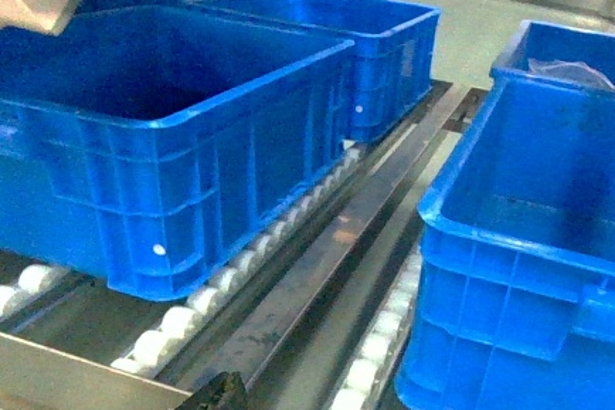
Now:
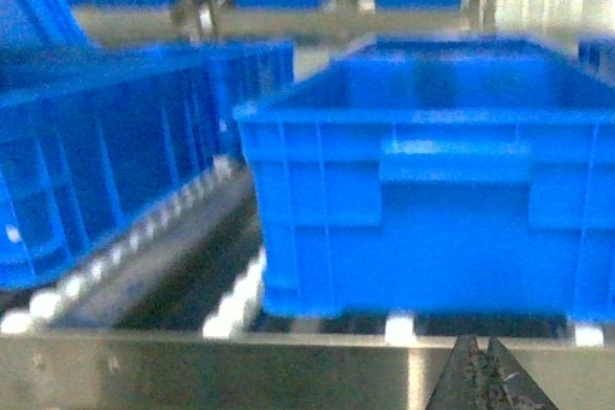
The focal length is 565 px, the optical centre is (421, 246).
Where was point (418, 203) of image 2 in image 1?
[605, 352]
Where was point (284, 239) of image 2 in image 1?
[442, 344]
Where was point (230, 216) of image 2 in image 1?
[361, 235]
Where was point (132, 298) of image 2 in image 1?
[268, 352]
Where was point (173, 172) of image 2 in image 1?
[307, 163]
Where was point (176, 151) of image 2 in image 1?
[313, 139]
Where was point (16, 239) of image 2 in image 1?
[161, 252]
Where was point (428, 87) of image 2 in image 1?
[594, 121]
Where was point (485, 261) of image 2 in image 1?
out of view
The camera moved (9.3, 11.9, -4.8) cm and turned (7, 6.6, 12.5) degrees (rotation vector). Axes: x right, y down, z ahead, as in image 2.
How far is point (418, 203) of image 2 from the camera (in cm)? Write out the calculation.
Match in image 1: (605, 352)
Lens distortion: small
With the camera's turn undone = (605, 352) rotated by (-7, -6.6, -12.5) degrees = (565, 385)
Disparity in y = 385 - 203 = 182 px
Pixels from centre = 385 - 246 = 139 px
Depth = (focal length × move down - pixels from centre × move ahead) / disparity = (565 × 11.9 - 139 × (-4.8)) / 182 = (6723.5 - (-667.2)) / 182 = 7390.7 / 182 = 40.6 cm
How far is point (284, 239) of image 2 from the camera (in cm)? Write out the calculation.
Match in image 1: (442, 344)
Lens distortion: small
With the camera's turn undone = (442, 344) rotated by (-7, -6.6, -12.5) degrees = (406, 417)
Disparity in y = 417 - 239 = 178 px
Pixels from centre = 417 - 246 = 171 px
Depth = (focal length × move down - pixels from centre × move ahead) / disparity = (565 × 11.9 - 171 × (-4.8)) / 178 = (6723.5 - (-820.8)) / 178 = 7544.3 / 178 = 42.4 cm
